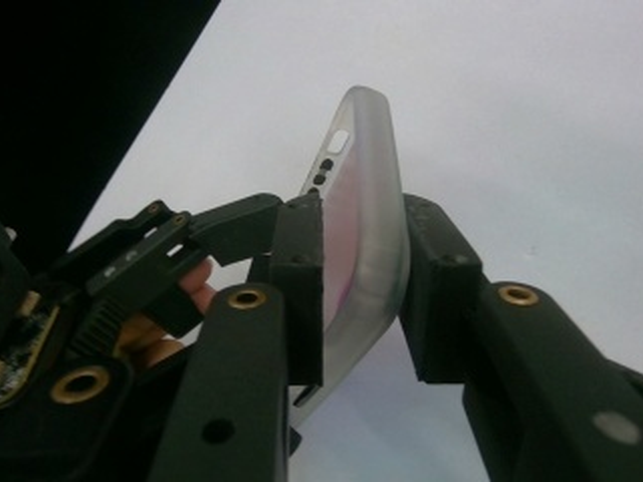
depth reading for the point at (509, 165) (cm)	21.4
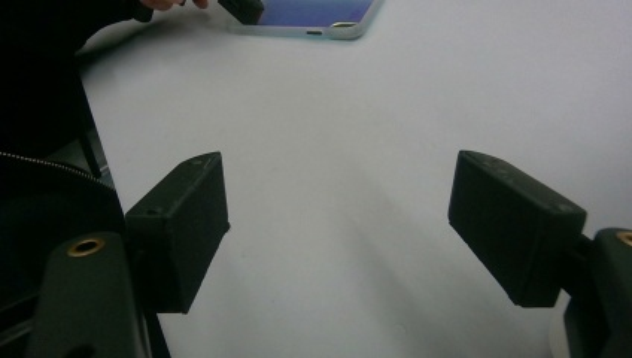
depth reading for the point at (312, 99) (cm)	24.6
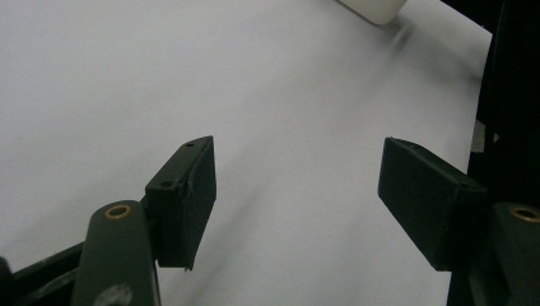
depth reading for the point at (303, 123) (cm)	21.5
